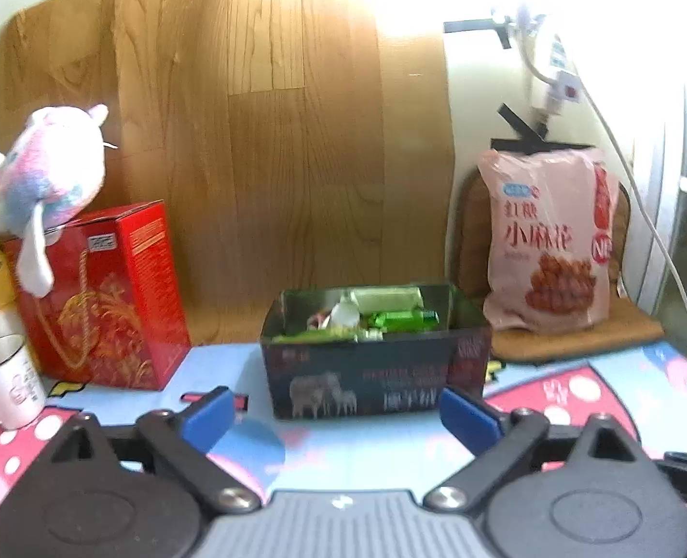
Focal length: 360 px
Locate a snack box with one point.
x=377, y=376
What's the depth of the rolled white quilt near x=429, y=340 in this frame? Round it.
can't see any rolled white quilt
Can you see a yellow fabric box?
nope
